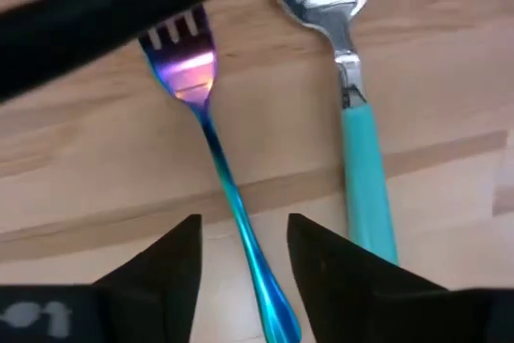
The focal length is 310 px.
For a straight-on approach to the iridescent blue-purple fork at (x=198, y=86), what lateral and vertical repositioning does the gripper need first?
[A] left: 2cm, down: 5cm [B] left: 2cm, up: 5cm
B
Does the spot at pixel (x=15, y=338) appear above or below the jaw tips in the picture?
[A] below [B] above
A
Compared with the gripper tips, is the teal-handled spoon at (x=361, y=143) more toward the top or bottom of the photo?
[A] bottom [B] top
B
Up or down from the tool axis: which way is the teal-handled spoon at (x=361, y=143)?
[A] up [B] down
A
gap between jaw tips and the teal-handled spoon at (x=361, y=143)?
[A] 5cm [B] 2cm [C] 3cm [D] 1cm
A
